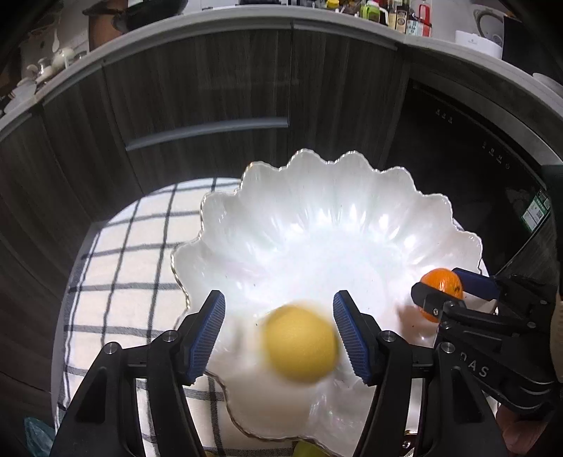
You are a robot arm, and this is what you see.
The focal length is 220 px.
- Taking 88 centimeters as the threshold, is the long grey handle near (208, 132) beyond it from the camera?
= No
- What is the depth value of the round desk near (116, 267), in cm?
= 20.8
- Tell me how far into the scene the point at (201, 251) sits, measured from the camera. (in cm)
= 16.6
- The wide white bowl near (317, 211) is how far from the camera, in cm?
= 24.6
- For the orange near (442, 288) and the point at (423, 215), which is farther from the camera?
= point at (423, 215)
